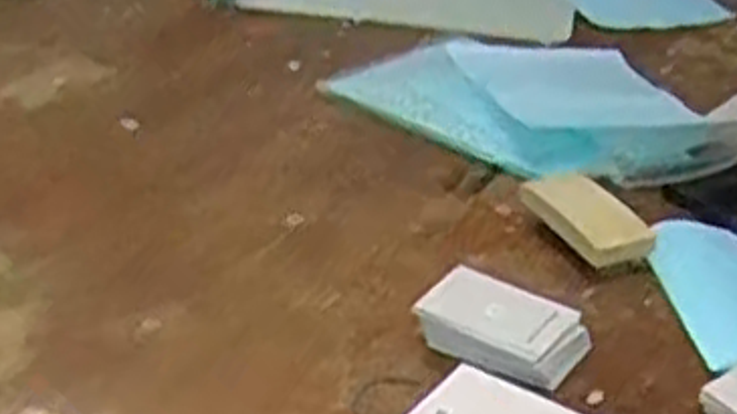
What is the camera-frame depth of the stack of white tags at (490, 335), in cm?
68.9
